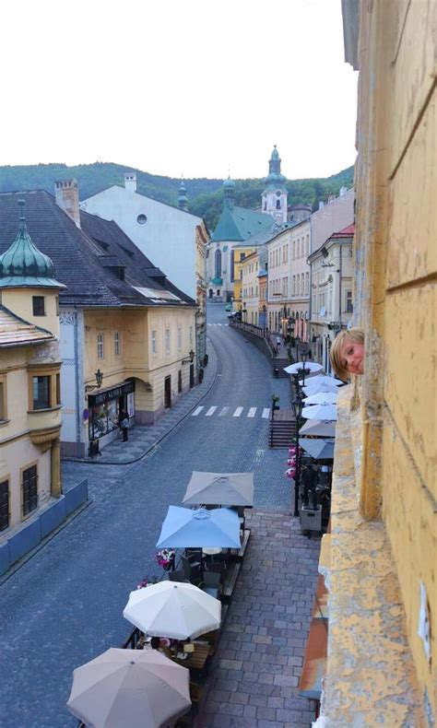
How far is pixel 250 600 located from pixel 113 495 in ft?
28.9

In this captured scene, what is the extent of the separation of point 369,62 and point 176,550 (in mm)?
15037

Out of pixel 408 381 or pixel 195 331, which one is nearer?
pixel 408 381

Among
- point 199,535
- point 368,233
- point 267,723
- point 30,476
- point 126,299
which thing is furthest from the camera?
point 126,299

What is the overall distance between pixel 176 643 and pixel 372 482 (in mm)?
9329

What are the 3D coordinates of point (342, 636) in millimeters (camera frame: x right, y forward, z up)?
(469, 2217, -1029)

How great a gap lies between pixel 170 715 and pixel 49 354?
1241cm

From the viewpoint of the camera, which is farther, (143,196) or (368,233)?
(143,196)

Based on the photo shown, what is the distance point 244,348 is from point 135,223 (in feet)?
83.8

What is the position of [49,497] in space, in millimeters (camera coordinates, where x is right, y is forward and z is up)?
(-5686, 19719, -4478)

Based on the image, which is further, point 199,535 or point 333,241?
point 333,241

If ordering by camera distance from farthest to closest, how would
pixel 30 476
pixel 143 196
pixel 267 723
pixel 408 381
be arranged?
pixel 143 196, pixel 30 476, pixel 267 723, pixel 408 381

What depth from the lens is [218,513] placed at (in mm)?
15047

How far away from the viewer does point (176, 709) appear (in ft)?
28.7

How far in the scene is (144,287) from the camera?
3475cm

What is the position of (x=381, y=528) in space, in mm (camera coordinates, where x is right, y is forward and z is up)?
(852, 3072, -862)

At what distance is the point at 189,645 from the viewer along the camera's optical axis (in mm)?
10883

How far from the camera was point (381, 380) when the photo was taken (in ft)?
10.3

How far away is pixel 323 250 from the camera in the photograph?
3653 cm

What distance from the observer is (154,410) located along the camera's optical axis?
106ft

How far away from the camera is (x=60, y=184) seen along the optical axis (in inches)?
1214

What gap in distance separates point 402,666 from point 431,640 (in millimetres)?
440

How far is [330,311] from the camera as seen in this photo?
116 feet
